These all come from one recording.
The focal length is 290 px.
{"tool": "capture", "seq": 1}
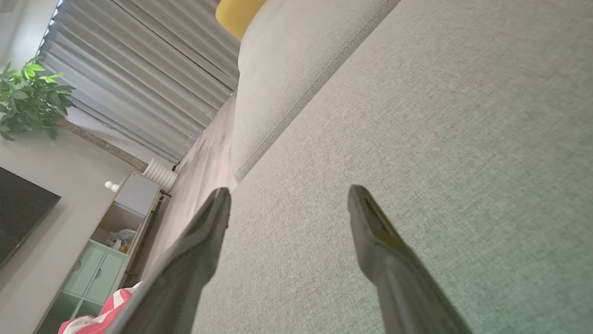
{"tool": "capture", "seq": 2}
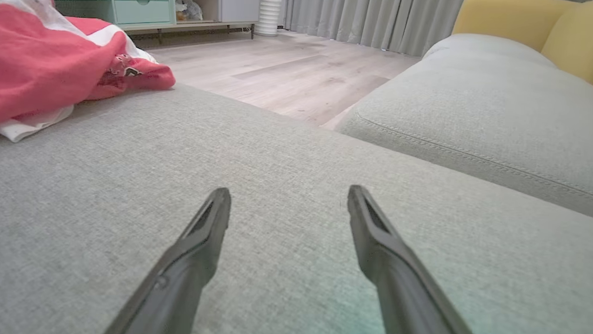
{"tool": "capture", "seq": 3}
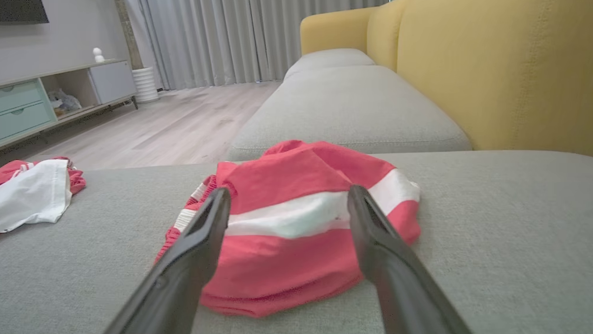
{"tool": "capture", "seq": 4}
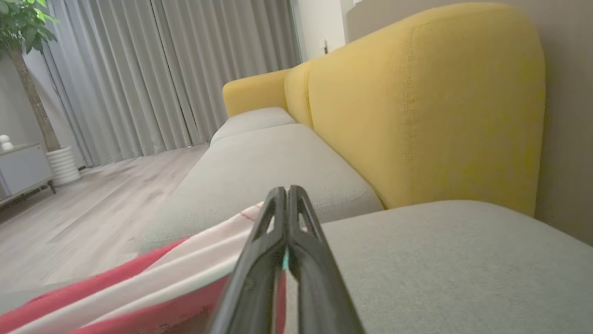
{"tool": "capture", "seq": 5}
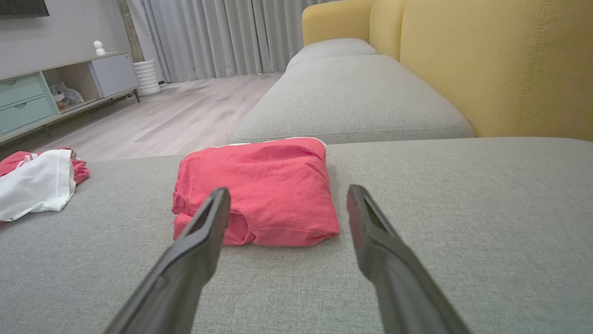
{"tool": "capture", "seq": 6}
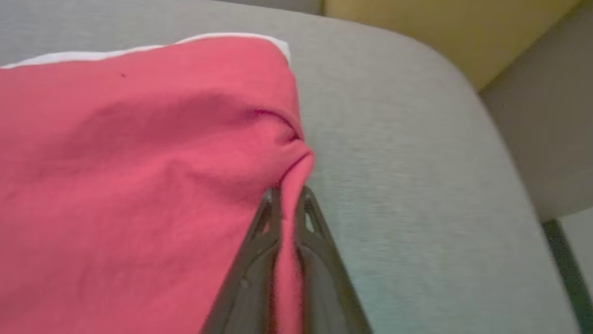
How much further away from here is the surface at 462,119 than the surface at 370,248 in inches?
3.9
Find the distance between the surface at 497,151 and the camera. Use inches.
10.4
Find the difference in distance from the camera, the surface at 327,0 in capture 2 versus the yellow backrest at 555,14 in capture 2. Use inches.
59.5
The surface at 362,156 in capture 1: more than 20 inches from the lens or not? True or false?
False.
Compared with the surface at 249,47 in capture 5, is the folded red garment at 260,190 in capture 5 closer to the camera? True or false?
True.
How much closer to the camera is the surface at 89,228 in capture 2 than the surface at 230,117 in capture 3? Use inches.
83.5
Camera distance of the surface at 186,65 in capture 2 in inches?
71.1
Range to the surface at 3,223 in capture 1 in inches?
78.7
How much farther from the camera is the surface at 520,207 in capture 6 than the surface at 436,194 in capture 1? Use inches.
2.8
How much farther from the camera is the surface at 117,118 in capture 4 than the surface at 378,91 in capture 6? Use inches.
127.0
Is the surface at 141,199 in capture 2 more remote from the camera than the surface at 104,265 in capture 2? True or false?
True.
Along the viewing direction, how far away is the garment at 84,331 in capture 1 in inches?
15.2
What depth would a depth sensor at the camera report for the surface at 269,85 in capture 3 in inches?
132.9
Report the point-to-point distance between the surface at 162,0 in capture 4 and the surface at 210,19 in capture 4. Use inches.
22.4
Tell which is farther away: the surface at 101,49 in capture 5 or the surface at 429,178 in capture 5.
surface at 101,49 in capture 5
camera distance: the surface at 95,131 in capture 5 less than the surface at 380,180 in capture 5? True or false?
False.
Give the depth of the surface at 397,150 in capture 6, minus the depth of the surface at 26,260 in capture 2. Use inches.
4.8
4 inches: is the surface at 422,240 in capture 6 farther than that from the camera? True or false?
True.
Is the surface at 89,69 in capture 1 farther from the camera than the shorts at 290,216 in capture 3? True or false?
True.
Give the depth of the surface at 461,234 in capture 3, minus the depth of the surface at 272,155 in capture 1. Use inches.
-5.5
